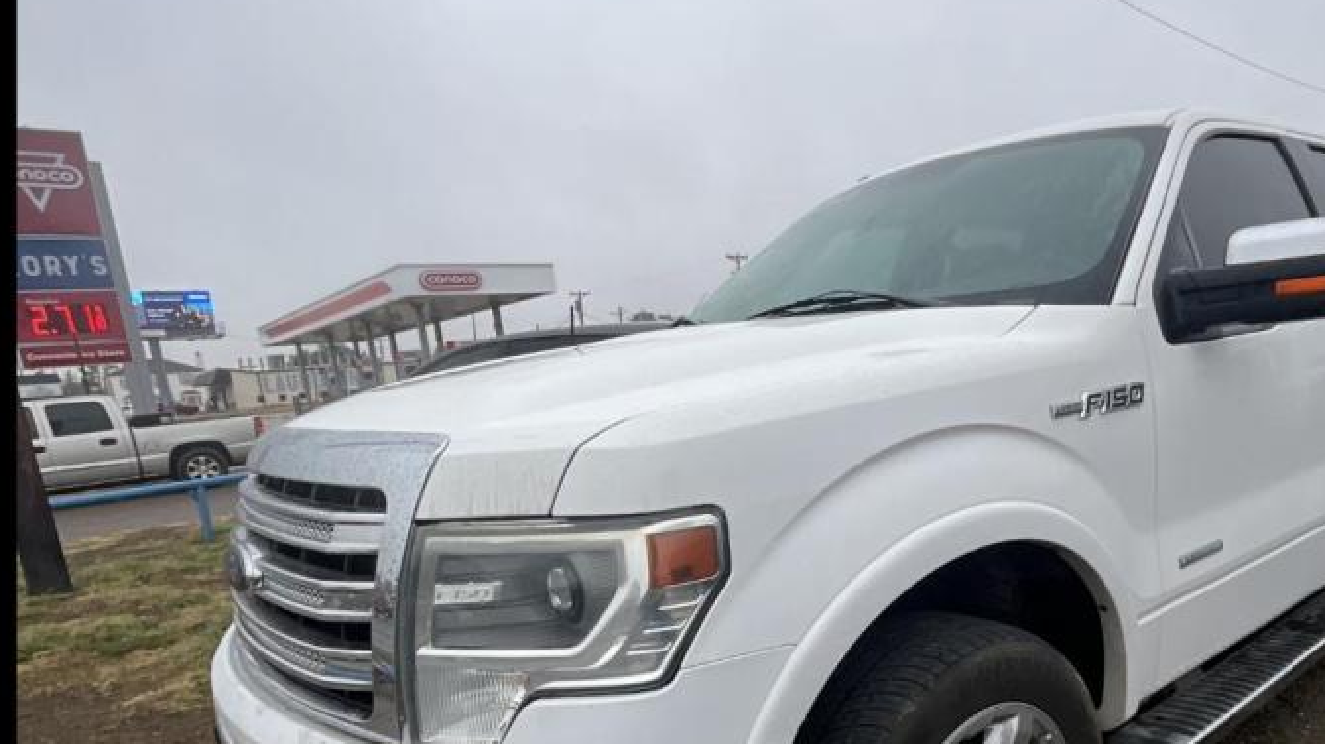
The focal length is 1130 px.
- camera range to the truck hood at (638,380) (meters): 2.37
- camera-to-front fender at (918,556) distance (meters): 2.30
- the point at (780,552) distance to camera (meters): 2.11
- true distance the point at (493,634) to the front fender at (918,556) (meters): 0.84
